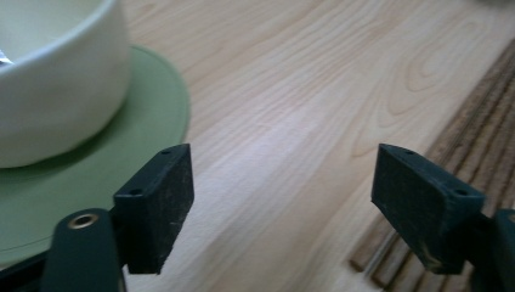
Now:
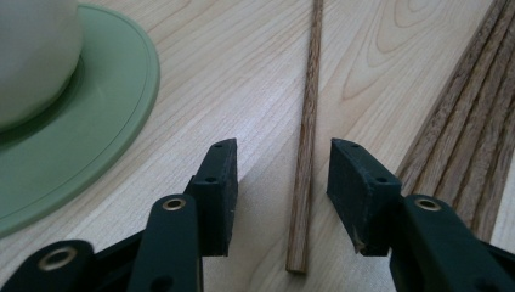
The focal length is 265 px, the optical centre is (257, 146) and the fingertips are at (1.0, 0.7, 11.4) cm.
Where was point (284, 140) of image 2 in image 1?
[297, 191]
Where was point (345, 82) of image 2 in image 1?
[356, 140]
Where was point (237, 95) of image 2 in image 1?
[257, 143]
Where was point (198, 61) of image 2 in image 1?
[225, 106]
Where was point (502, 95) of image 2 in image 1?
[500, 169]
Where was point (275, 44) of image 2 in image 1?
[295, 96]
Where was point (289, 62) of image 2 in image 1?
[307, 116]
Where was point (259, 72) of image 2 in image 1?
[278, 122]
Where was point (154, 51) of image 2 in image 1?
[187, 94]
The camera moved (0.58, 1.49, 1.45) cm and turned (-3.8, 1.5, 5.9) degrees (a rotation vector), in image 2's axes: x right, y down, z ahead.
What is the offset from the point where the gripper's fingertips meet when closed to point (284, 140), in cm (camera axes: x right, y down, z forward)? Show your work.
In image 1: (297, 191)
Lens distortion: small
Corrected for the turn = (297, 191) rotated by (3.8, -1.5, -5.9) degrees = (293, 169)
Shift in y = 169 − 140 = 29 px
Pixels from centre = 169 − 146 = 23 px
Depth = (focal length × move down − pixels from centre × move ahead) ÷ shift = (265 × 1.49 − 23 × 1.45) ÷ 29 = (394.85 − 33.35) ÷ 29 = 361.5 ÷ 29 = 12.5 cm
Right of the camera = (x − centre x) × depth ÷ focal length = (284 − 257) × 12.5 ÷ 265 = 1.3 cm
Down from the camera = (y − centre y) × depth ÷ focal length = (140 − 146) × 12.5 ÷ 265 = -0.3 cm
Offset = (right, down, depth) − fingertips = (1.3, -0.3, 12.5) − (1.0, 0.7, 11.4) = (0.3, -1.0, 1.1) cm
Between the fingers? maybe
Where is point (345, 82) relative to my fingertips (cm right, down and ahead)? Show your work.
In image 1: (356, 140)
Lens distortion: small
Corrected for the turn = (356, 140) rotated by (3.8, -1.5, -5.9) degrees = (347, 113)
Shift in y = 113 − 82 = 31 px
Pixels from centre = 113 − 146 = -33 px
Depth = (focal length × move down − pixels from centre × move ahead) ÷ shift = (265 × 1.49 − (-33) × 1.45) ÷ 31 = (394.85 − (-47.85)) ÷ 31 = 442.7 ÷ 31 = 14.3 cm
Right of the camera = (x − centre x) × depth ÷ focal length = (345 − 257) × 14.3 ÷ 265 = 4.7 cm
Down from the camera = (y − centre y) × depth ÷ focal length = (82 − 146) × 14.3 ÷ 265 = -3.5 cm
Offset = (right, down, depth) − fingertips = (4.7, -3.5, 14.3) − (1.0, 0.7, 11.4) = (3.7, -4.2, 2.9) cm
Between the fingers? no
